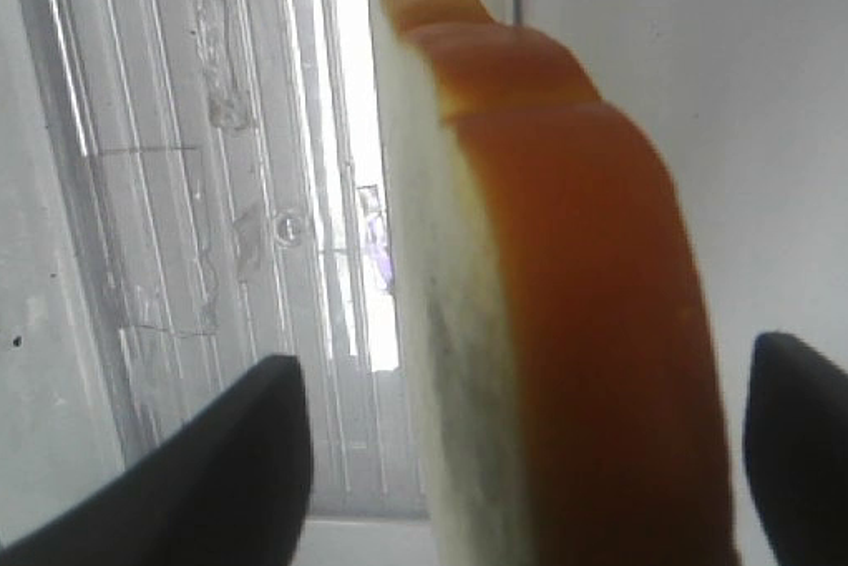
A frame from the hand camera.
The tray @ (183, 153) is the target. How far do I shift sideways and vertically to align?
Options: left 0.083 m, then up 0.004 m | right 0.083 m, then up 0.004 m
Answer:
left 0.083 m, then up 0.004 m
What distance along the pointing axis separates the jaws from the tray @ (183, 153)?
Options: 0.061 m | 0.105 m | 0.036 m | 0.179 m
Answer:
0.105 m
